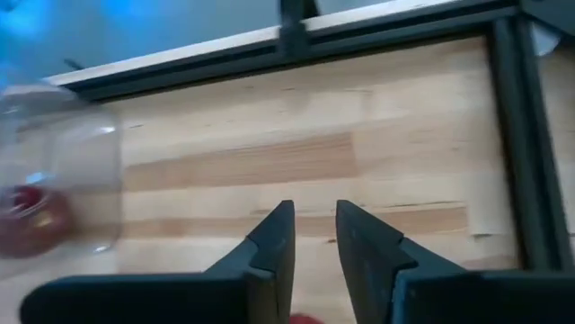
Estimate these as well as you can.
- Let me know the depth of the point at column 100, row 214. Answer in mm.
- I'd say 293 millimeters.
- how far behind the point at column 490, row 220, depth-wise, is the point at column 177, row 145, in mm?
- Looks like 78 millimeters.
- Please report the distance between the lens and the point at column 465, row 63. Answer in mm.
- Maybe 216 millimeters.
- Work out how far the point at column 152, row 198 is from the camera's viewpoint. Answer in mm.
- The point at column 152, row 198 sits about 278 millimeters away.
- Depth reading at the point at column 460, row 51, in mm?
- Depth: 218 millimeters.
